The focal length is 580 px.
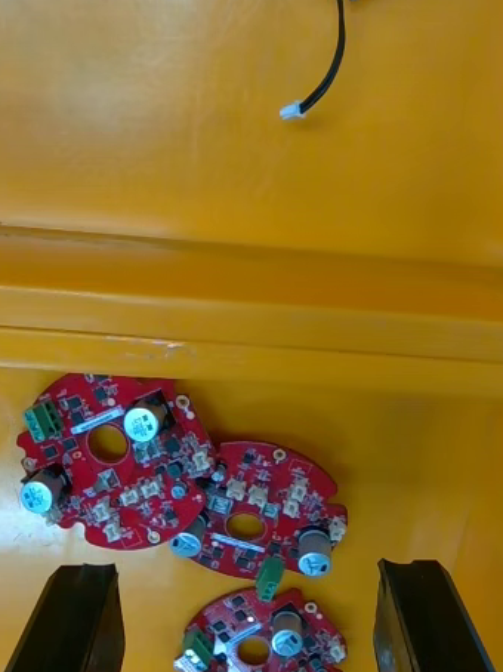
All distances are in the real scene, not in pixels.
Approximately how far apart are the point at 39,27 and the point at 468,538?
1.014 ft

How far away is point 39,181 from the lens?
240mm

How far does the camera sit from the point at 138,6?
0.217 metres

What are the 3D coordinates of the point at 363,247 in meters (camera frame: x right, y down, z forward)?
(0.049, -0.039, 0.255)

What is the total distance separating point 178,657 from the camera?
1.106 feet

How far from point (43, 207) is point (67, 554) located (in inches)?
7.13

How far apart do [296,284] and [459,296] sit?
0.063m

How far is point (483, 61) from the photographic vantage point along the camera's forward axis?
8.98 inches

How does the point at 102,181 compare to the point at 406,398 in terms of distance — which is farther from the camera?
the point at 406,398

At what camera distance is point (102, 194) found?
24.3 cm

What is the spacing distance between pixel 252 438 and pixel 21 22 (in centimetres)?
20.3

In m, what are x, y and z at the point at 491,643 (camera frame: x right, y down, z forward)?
(0.113, 0.144, 0.277)

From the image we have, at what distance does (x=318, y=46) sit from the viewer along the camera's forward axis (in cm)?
22.5

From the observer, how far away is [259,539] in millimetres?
301

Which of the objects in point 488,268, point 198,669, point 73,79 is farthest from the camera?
point 198,669

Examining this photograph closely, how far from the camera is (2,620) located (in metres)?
0.325

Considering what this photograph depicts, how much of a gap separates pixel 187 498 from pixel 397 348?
0.414ft

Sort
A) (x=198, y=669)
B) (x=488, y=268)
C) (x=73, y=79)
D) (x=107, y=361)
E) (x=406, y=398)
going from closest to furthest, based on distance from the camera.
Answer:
(x=107, y=361)
(x=73, y=79)
(x=488, y=268)
(x=406, y=398)
(x=198, y=669)

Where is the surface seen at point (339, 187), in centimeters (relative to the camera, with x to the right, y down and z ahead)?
(3.8, -6.3, 24.5)

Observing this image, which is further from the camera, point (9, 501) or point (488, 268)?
point (9, 501)

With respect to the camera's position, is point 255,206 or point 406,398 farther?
point 406,398

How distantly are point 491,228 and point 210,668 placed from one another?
0.276 meters

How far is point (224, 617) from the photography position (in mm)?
324
